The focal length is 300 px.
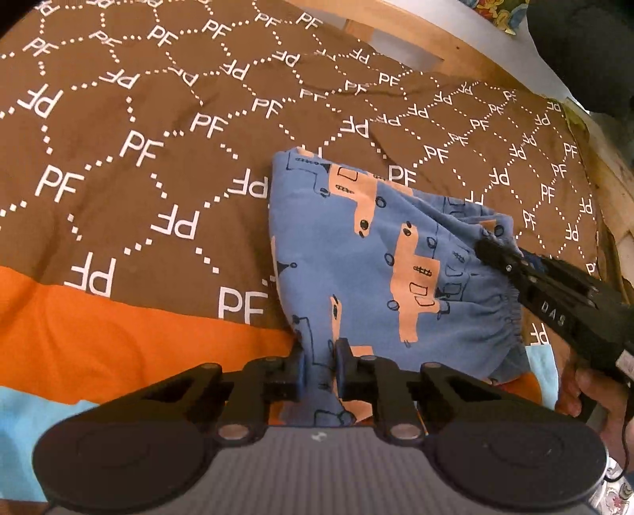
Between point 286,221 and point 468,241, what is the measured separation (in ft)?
0.498

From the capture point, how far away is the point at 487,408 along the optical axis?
63 mm

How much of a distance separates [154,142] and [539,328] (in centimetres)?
40.4

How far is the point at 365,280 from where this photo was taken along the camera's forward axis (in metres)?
0.194

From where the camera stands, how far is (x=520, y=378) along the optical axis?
0.682 ft

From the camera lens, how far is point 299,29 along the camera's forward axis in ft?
0.995

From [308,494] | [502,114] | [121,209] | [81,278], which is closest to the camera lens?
[308,494]

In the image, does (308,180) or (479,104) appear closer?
(308,180)

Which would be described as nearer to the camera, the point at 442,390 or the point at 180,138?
the point at 442,390

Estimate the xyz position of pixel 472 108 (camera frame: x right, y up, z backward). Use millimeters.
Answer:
(240, 267, -371)

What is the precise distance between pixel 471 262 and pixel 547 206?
244mm

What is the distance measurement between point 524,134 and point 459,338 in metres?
0.391

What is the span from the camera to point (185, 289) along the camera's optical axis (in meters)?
0.170

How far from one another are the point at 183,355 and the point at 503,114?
21.10 inches

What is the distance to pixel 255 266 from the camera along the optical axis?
19.7cm

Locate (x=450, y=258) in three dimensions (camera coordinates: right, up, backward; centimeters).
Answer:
(10.2, 1.4, -21.8)

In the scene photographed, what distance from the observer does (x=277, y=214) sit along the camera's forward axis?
18.8 cm

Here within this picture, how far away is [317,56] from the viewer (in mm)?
313

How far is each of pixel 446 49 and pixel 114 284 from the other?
576 millimetres

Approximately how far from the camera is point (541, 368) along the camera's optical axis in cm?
22.4

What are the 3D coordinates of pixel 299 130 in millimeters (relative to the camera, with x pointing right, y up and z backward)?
(-22, 147, -274)

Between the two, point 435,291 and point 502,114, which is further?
point 502,114

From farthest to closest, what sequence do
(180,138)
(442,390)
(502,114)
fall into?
(502,114)
(180,138)
(442,390)
